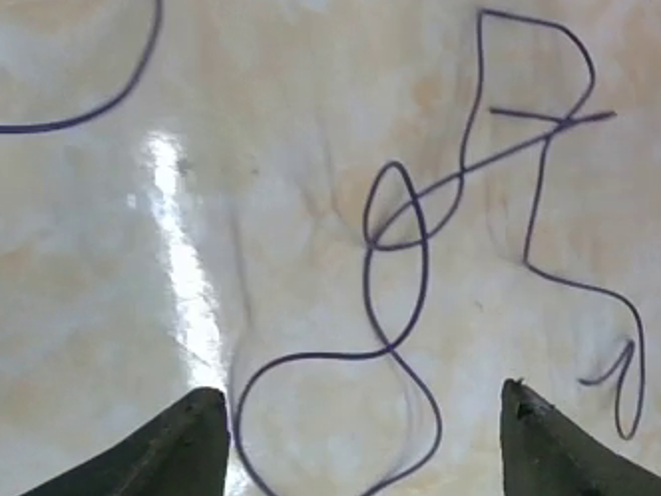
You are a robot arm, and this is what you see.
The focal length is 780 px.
Tell me the distance from the camera to the point at (373, 94). Answer: Around 27.1 cm.
between the point at (536, 453) and the point at (636, 22) which is further from camera Answer: That would be the point at (636, 22).
does the point at (231, 481) sit closer to the lens than the point at (44, 158) does
Answer yes or no. Answer: No
What's the z-distance of the point at (305, 190) from the camera? Answer: I'd estimate 25.8 cm.
Does the point at (652, 365) fall at a range of less than 80 cm from the camera? Answer yes or no. Answer: Yes
